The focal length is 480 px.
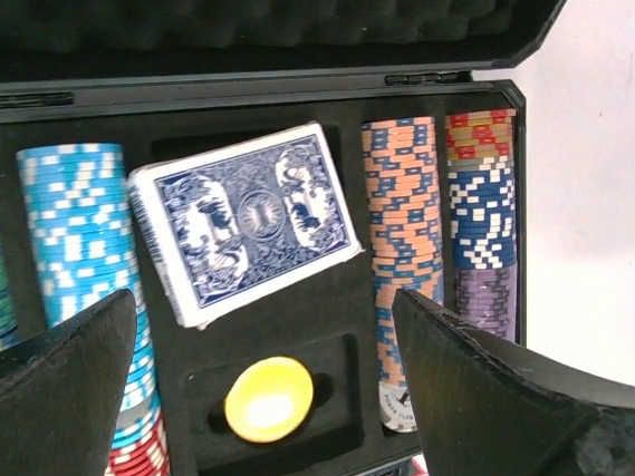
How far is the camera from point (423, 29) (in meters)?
0.251

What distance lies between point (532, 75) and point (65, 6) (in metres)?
0.306

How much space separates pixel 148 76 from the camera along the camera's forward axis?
0.189 m

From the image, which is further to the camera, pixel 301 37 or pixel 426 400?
pixel 301 37

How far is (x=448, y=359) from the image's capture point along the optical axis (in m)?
0.107

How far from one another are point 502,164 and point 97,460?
23.1 cm

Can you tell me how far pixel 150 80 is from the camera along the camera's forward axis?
19.0cm

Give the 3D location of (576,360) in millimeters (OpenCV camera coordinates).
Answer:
(212, 102, 416)

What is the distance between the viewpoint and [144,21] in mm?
188

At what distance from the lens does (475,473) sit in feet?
0.308

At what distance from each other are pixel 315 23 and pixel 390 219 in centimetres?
9.9

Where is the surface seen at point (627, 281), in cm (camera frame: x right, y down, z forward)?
(26.1, 3.7, 43.0)

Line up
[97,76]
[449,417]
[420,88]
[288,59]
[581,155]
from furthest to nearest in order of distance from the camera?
[581,155], [420,88], [288,59], [97,76], [449,417]

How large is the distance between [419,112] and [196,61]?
117 millimetres

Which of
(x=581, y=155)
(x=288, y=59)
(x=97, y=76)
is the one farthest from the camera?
(x=581, y=155)

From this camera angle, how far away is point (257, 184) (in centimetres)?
20.8

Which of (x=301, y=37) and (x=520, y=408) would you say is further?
(x=301, y=37)

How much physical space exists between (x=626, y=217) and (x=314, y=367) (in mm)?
312

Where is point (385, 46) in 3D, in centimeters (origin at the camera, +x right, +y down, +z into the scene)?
(3.3, -9.6, 24.4)

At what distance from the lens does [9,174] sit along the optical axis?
0.175 m

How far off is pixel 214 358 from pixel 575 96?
1.068 ft

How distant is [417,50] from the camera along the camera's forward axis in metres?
0.249

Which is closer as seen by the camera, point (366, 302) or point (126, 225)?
point (126, 225)
